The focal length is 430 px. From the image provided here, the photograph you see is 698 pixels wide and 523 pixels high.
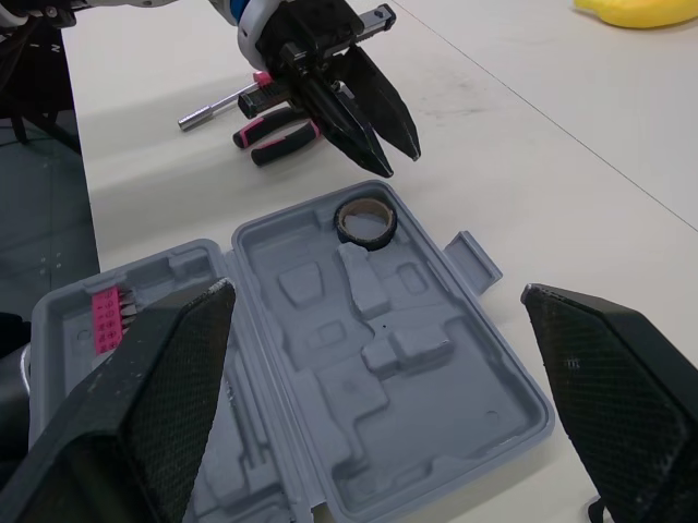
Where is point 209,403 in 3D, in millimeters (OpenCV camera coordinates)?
(-28, 28, 85)

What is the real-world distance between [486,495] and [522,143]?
0.272m

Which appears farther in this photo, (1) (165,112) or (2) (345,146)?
(1) (165,112)

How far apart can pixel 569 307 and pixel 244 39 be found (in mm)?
237

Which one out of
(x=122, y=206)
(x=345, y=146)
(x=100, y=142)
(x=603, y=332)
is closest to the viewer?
(x=603, y=332)

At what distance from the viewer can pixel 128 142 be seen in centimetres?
38.4

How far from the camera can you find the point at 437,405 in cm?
22.3

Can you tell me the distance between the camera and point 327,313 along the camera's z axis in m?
0.260

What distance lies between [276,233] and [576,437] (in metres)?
0.242

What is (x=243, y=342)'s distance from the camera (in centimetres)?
24.1

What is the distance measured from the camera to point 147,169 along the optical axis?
0.360 meters

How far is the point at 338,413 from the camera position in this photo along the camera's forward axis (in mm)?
223

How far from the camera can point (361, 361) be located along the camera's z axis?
0.240 m

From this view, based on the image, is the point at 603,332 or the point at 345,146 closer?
the point at 603,332

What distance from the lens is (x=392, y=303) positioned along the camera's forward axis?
25.8 centimetres

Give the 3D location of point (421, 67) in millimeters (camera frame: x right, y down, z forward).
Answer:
(72, -199, 429)

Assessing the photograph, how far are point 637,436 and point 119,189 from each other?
0.378 m

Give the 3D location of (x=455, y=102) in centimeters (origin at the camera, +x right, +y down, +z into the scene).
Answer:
(9.7, -14.8, 39.0)

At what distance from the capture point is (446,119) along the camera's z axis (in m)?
0.376

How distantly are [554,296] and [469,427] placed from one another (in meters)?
0.148

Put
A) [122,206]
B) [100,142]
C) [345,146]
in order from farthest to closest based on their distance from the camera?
[100,142] → [122,206] → [345,146]

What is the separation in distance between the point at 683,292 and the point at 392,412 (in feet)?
0.651

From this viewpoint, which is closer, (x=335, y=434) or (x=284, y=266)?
(x=335, y=434)
